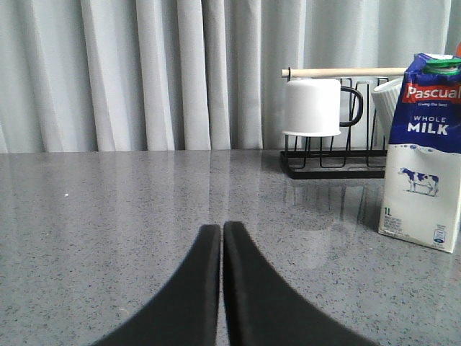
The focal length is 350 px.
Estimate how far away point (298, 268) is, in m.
0.352
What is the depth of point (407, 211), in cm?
39.3
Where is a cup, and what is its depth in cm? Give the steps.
Location: (311, 99)
Edge pixels: (322, 78), (322, 136)
Apparent size = 136 − 78 = 58 px
Actual size ≈ 8.9 cm
Distance from the camera = focal length × actual size / apparent size = 350 × 8.9 / 58 = 53.7 cm
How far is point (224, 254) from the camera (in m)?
0.102
